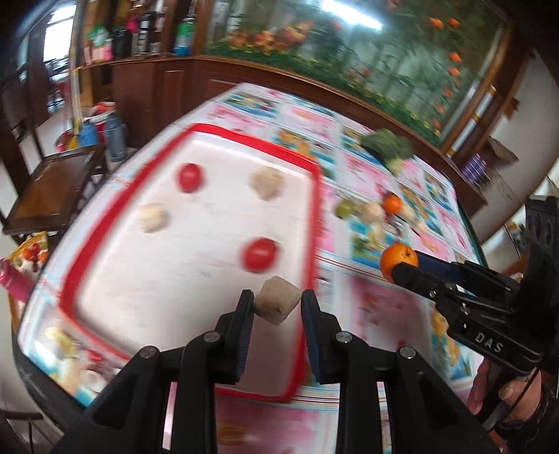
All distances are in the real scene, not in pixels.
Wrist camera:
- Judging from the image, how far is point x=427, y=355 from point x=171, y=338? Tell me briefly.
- Close to 11.2 in.
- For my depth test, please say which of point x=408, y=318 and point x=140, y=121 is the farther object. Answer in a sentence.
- Point x=140, y=121 is more distant.
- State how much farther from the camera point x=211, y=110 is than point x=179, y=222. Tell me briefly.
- Something like 5.8 in.
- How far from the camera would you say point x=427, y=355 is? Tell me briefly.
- Looks like 7.5 in.
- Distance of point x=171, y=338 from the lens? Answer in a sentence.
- It's about 5.5 in away.
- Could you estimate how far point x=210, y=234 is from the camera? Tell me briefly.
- Estimated at 8.0 in.
